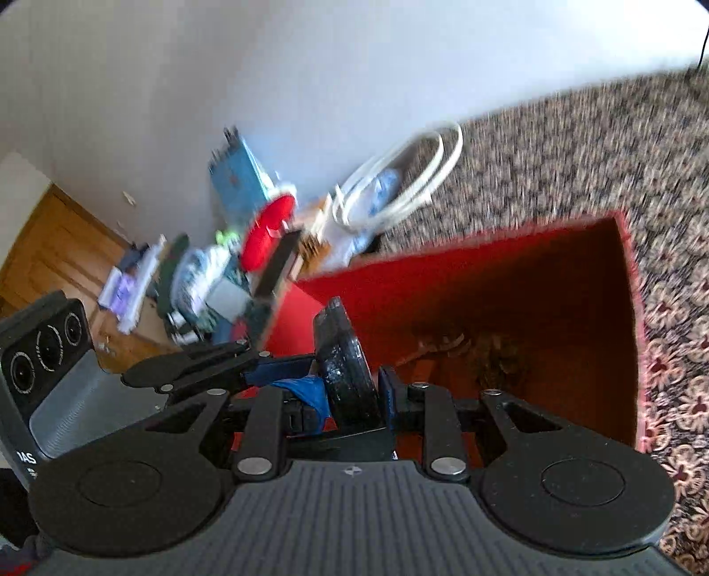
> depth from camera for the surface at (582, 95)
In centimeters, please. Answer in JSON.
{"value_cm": 33.4}
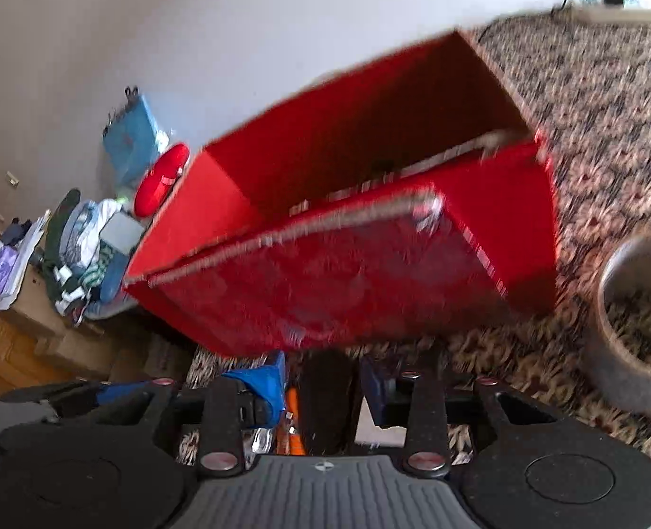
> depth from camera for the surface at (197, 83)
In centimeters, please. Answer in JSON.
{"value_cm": 70.2}
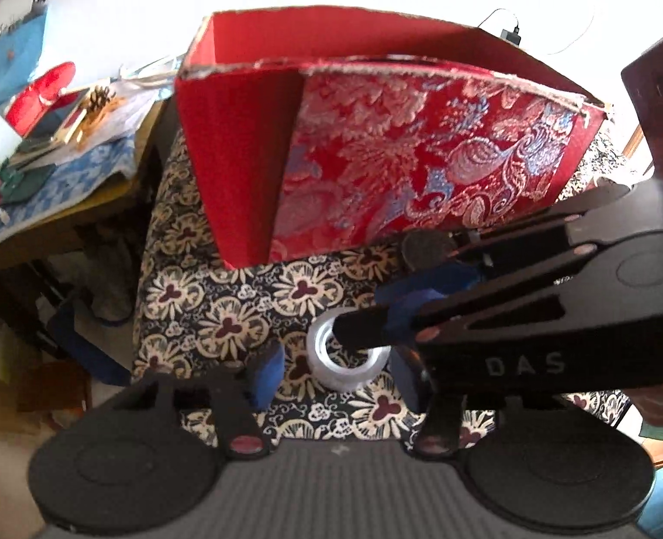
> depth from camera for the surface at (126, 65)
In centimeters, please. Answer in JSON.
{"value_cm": 47.6}
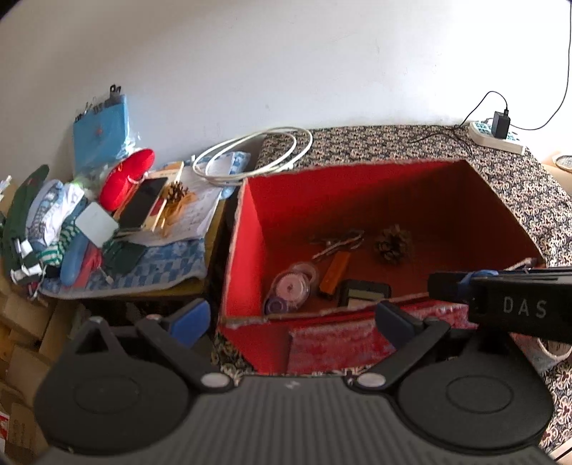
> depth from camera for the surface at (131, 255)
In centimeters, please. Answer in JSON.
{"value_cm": 43.0}
